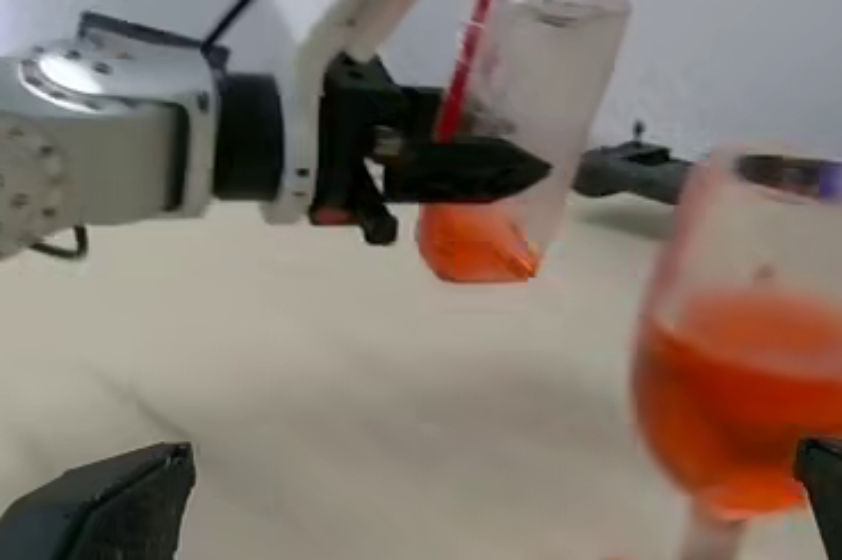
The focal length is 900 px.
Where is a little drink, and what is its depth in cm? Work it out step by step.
Location: (479, 246)
Opposite edges: (417, 243), (526, 243)
Span in the image = 526 - 417 = 109 px
Physical span ≈ 5.2 cm
Distance from the camera = focal length · physical span / span in the image = 900 · 5.2 / 109 = 42.9 cm
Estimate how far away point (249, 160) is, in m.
0.35
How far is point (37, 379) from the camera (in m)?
0.47
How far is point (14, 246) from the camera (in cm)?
31.7
